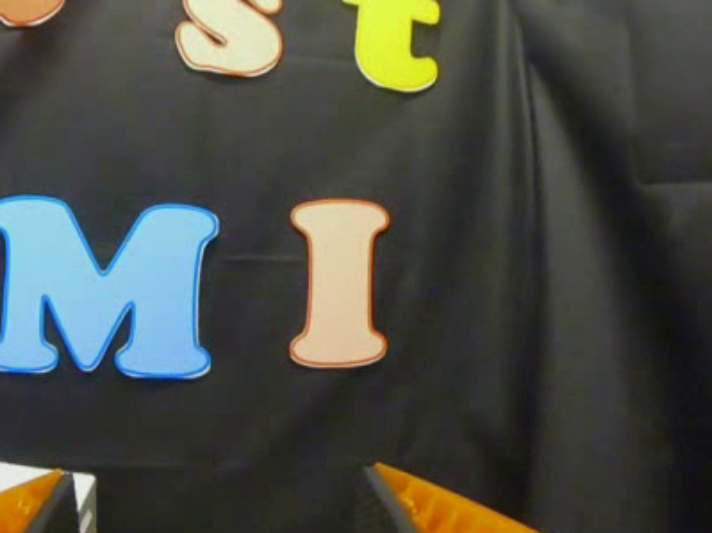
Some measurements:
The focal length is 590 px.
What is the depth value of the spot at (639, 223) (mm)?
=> About 748 millimetres
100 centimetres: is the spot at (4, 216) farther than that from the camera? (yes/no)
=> No
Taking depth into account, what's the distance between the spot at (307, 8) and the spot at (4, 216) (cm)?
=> About 64.9 centimetres
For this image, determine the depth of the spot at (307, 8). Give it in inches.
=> About 35.8 inches
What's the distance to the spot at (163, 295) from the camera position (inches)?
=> About 31.5 inches
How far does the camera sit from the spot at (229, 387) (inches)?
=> About 32.7 inches
